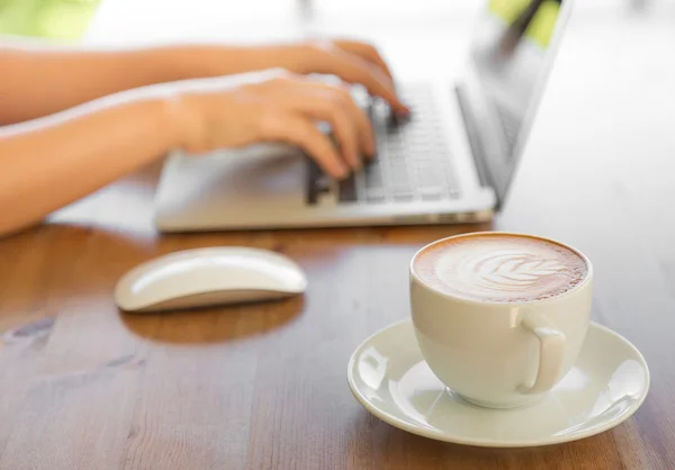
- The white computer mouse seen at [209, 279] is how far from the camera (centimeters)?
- It's about 81.7 cm away.
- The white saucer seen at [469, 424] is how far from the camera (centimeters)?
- It's about 66.4 cm away.
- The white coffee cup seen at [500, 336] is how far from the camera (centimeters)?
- It's about 63.9 cm away.
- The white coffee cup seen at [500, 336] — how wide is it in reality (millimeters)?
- Looks like 84 mm.
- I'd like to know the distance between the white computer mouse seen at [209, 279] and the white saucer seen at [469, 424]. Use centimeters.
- That's roughly 22.1 cm.
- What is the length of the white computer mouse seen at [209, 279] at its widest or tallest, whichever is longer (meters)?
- Around 0.116 m, longest side.
